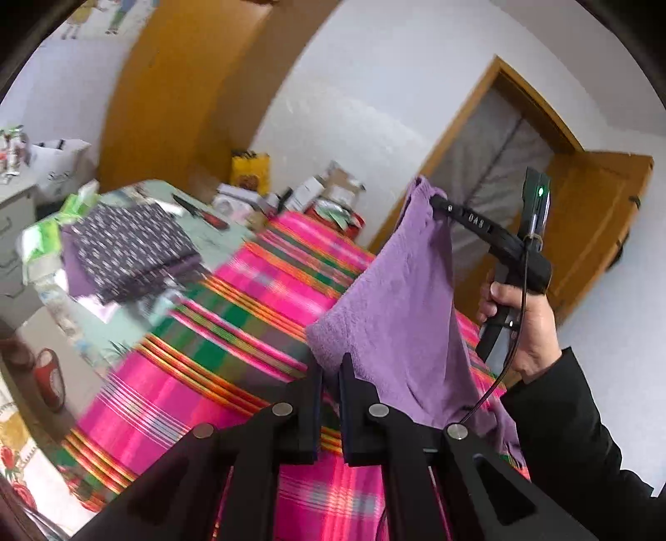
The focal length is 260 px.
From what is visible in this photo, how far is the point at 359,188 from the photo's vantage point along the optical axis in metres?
1.310

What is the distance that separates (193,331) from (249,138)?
1394 mm

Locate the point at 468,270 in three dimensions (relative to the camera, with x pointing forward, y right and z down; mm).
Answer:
(1799, 1089, -171)

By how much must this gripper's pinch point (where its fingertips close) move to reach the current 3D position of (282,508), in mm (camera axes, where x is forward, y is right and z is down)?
(41, -45, 168)

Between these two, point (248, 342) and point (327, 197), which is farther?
point (327, 197)

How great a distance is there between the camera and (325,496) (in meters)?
0.199

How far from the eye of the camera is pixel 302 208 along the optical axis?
1342 millimetres

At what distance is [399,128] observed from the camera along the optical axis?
1177 mm

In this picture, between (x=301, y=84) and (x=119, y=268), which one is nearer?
(x=119, y=268)

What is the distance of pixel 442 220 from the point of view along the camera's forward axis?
247 mm

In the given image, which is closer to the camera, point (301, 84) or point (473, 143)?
point (301, 84)

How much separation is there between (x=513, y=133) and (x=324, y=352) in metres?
2.048

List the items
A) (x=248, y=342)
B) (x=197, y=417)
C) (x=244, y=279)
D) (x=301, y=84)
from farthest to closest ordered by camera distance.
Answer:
(x=301, y=84), (x=244, y=279), (x=248, y=342), (x=197, y=417)

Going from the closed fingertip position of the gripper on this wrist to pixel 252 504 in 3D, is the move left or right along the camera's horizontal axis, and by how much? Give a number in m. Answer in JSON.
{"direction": "left", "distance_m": 0.017}

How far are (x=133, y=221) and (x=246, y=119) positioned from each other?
40.07 inches

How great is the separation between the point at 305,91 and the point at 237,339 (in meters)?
1.468

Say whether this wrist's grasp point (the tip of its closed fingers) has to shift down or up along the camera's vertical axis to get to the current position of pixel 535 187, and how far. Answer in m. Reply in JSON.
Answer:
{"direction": "up", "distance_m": 0.135}

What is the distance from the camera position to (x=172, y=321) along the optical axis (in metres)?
0.266

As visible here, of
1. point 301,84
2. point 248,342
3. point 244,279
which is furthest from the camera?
point 301,84

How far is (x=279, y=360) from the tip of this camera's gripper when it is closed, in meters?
0.198

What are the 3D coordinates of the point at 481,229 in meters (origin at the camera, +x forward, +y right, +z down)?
(0.206, 0.143, -0.059)

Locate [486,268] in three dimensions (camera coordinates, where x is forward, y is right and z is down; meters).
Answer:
(1.596, 1.125, -0.172)

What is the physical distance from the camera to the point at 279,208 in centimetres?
145.9

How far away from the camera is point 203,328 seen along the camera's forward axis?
0.285m

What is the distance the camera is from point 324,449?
0.244 m

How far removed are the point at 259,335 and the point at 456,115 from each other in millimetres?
1508

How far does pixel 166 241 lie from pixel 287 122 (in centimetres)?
120.7
